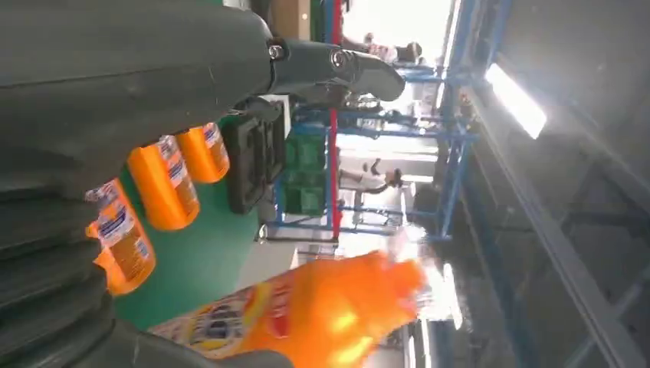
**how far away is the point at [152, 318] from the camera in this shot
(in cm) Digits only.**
52.5

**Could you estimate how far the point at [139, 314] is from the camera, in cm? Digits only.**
49.1

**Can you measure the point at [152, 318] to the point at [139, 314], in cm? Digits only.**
4.0

